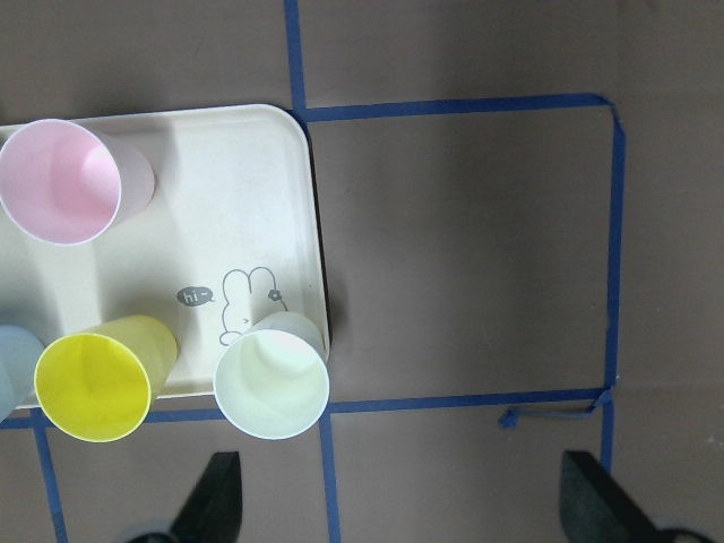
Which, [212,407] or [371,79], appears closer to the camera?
[371,79]

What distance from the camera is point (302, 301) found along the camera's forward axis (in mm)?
420

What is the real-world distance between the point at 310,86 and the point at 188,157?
0.348 feet

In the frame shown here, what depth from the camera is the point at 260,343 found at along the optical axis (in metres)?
0.43

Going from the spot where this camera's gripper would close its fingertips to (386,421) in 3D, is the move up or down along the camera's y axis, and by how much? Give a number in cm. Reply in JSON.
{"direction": "down", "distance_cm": 6.8}

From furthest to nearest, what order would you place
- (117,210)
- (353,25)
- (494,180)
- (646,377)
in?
(646,377), (494,180), (353,25), (117,210)

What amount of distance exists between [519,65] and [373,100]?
0.361ft

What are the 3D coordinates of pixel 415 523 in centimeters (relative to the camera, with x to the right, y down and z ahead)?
(4.5, 22.2, 46.6)

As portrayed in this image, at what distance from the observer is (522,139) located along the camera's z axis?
1.301 feet

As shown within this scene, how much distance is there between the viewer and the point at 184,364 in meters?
0.43

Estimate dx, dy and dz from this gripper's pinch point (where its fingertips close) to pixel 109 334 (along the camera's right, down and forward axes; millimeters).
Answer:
(-179, -18, 181)

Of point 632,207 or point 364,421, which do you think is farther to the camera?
point 364,421

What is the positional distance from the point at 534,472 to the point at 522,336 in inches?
4.95

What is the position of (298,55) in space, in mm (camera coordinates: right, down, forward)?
(-49, -159, 383)

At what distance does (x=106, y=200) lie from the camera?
39.7 cm

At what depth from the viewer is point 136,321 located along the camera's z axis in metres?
0.39

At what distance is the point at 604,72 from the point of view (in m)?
0.39

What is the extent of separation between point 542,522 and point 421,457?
127 mm

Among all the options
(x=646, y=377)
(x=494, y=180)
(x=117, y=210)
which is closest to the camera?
(x=117, y=210)

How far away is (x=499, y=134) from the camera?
396 mm

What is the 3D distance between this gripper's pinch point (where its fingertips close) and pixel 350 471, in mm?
317

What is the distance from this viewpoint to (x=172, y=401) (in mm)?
439

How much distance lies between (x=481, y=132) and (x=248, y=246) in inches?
7.81

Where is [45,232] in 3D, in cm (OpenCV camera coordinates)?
(-20.2, -2.6, 33.2)

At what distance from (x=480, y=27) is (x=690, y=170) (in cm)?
19.5

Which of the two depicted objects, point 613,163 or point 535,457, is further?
point 535,457

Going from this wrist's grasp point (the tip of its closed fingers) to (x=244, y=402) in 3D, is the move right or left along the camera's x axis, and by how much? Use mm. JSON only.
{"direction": "left", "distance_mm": 98}
